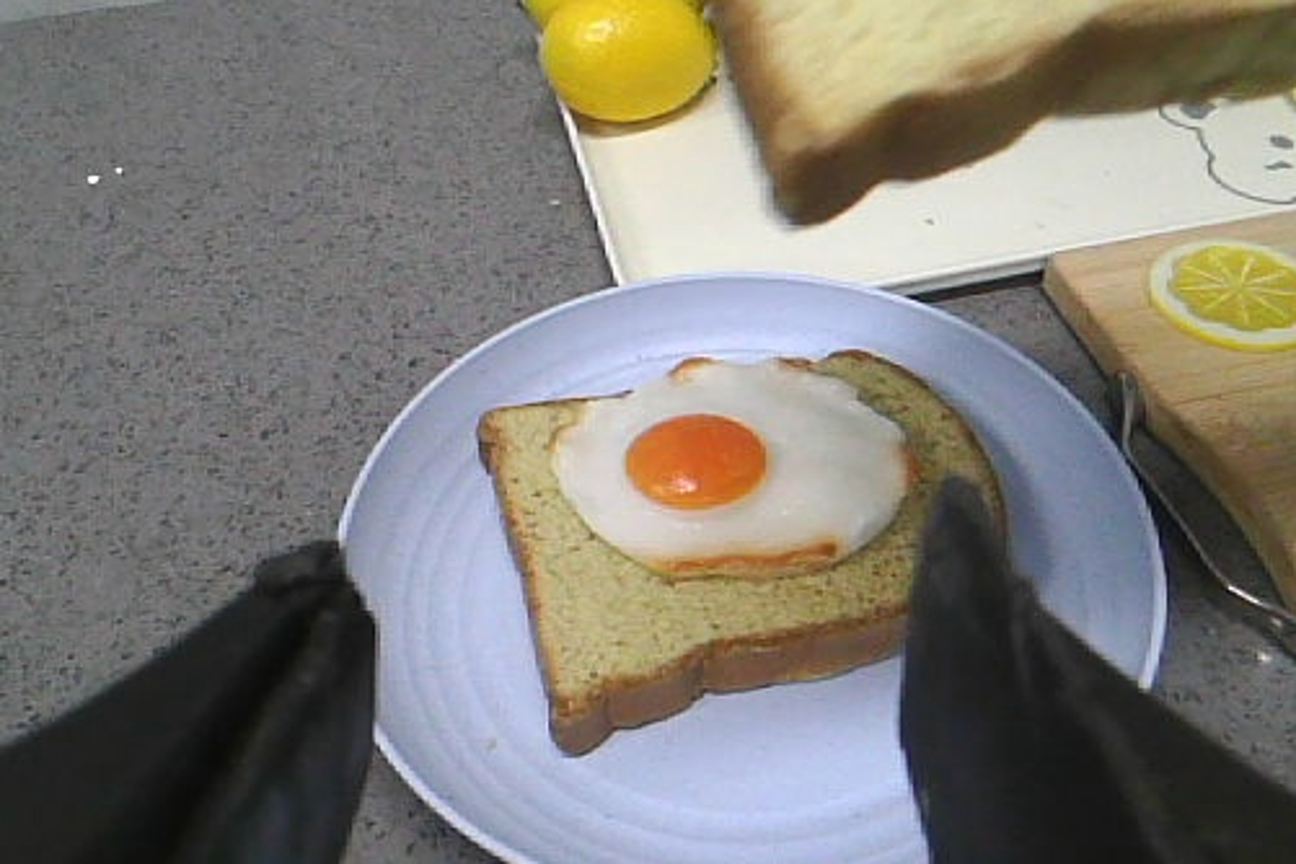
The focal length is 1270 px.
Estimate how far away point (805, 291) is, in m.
0.43
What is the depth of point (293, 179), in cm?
55.5
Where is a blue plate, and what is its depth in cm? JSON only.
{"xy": [485, 751], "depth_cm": 32.3}
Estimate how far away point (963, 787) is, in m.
0.10
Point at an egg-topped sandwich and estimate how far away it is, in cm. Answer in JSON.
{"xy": [728, 529], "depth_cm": 34.4}
